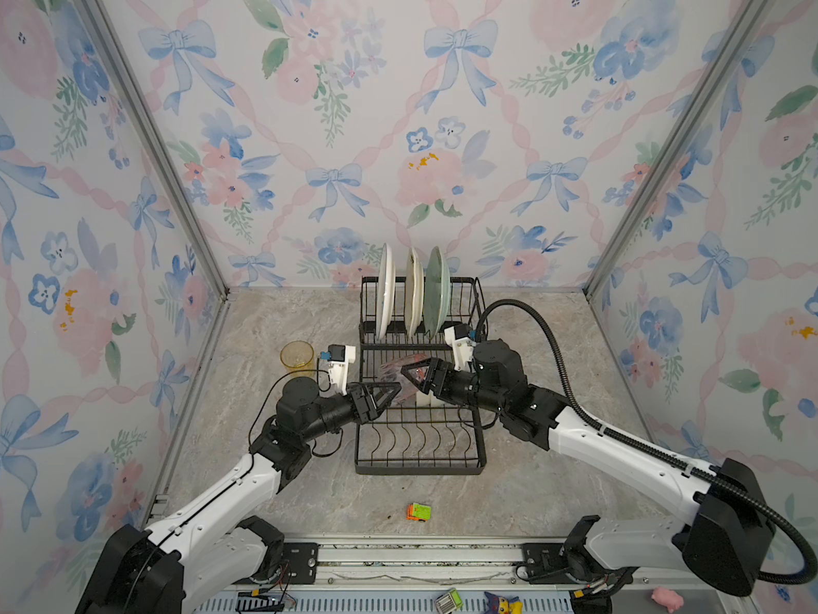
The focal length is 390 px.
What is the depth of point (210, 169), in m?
0.955
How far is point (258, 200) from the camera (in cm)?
102.7
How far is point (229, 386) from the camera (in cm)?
101.0
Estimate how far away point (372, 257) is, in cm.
118.9
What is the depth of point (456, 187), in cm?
100.7
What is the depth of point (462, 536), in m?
0.795
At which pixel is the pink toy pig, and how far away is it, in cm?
(673, 601), 69.8 cm
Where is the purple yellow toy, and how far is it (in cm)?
(514, 605), 69.1 cm
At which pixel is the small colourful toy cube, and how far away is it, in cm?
(415, 511), 79.1 cm
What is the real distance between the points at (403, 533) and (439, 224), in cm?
77.9
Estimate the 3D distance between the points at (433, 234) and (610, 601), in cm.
91.9
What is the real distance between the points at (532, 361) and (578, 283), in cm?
37.9
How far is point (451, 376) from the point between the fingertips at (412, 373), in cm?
10.4
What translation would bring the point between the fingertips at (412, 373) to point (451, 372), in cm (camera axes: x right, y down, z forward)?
6.5, -1.0, -8.1
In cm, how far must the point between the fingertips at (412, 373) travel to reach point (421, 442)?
22.8
